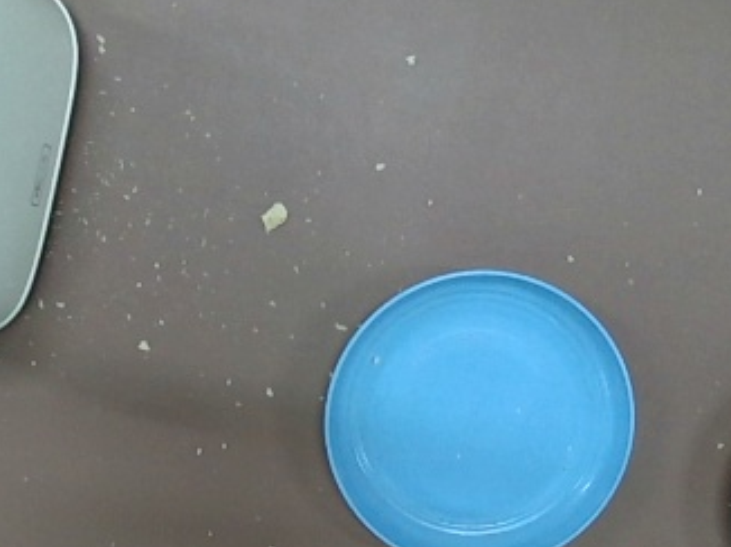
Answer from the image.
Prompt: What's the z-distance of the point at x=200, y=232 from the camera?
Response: About 0.566 metres

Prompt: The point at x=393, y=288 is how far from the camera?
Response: About 0.572 metres

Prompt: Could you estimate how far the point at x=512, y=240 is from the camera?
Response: About 0.572 metres

